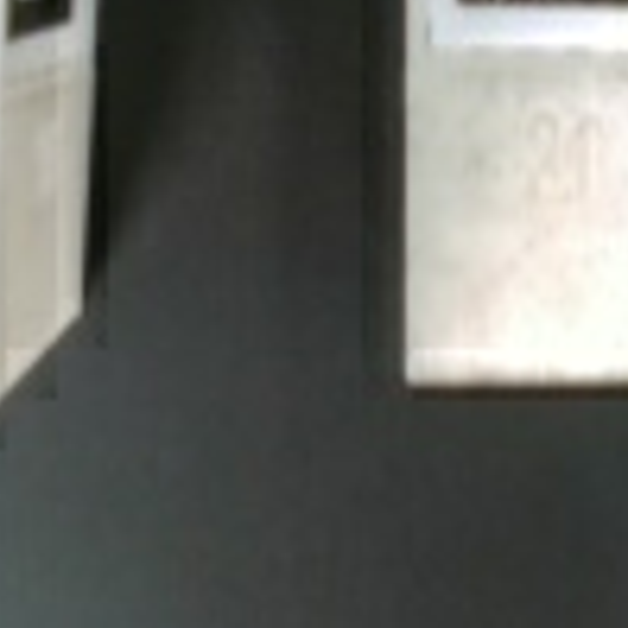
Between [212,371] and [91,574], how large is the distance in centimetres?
2.2

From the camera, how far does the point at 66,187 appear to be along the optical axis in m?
0.12

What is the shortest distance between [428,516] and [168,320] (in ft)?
0.12

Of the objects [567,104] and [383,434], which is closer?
[567,104]

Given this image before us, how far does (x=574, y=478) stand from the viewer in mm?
130

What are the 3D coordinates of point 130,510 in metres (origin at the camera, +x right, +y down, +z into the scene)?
(-0.023, 0.014, 0.137)

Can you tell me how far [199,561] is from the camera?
0.14 m

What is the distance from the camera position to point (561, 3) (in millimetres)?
96

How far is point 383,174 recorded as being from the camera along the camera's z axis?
0.13m

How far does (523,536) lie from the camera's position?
0.13m

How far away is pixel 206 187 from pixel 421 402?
32 millimetres

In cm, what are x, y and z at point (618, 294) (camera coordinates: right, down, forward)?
(3.1, -0.1, 9.9)

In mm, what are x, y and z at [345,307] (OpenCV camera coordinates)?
(4, 0, 131)

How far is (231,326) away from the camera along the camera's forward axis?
13.2 cm

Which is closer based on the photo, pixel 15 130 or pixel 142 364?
pixel 15 130

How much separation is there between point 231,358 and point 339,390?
14 mm

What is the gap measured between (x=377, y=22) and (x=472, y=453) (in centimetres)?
3.4

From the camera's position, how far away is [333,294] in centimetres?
13.1

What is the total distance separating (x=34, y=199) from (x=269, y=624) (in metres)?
0.04

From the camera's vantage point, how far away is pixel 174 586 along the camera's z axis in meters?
0.14
